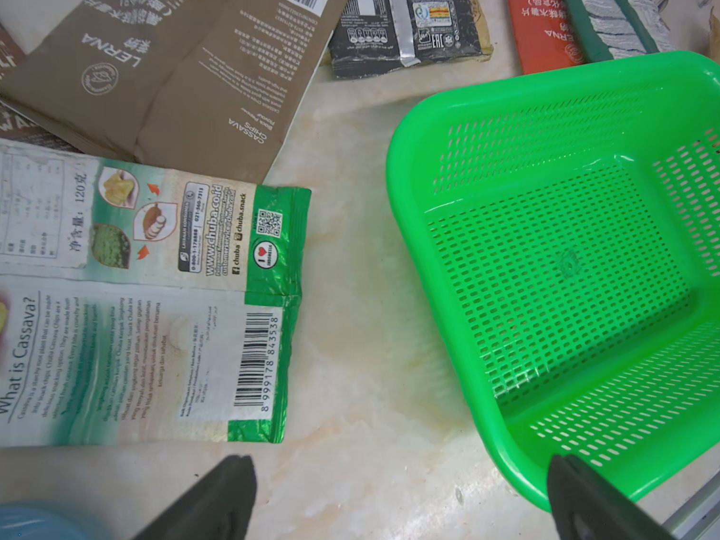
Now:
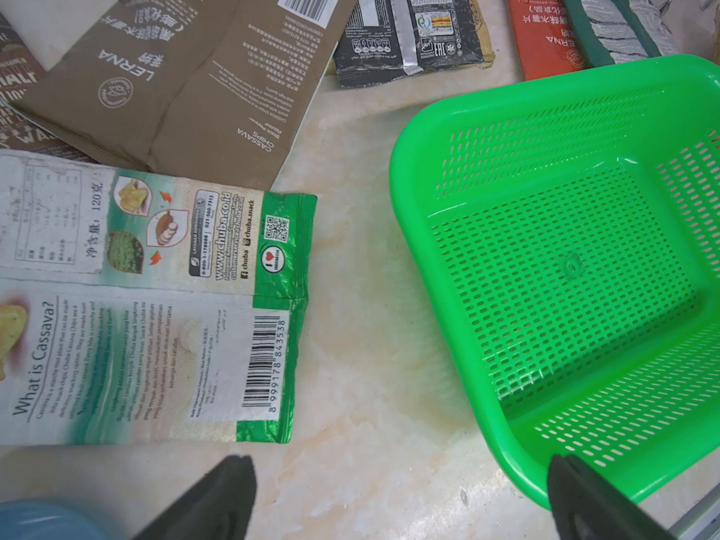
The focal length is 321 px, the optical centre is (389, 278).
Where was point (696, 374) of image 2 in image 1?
[691, 372]
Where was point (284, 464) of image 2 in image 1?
[277, 464]
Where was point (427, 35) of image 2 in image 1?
[424, 25]
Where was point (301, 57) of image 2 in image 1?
[295, 46]
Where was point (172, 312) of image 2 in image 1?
[161, 308]
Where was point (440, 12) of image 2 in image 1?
[438, 2]
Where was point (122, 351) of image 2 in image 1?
[108, 348]
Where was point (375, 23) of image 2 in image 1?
[372, 12]
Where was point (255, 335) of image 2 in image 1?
[247, 332]
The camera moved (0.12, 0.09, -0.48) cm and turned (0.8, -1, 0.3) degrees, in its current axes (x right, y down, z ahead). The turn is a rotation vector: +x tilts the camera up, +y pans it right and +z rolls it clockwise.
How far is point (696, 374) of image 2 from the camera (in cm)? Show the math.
Match in image 1: (691, 372)
Lens distortion: small, but non-square pixels can throw off triangulation
Depth ≈ 25.7 cm
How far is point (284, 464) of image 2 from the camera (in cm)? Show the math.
Match in image 1: (277, 464)
Lens distortion: small, but non-square pixels can throw off triangulation
Depth ≈ 23.1 cm
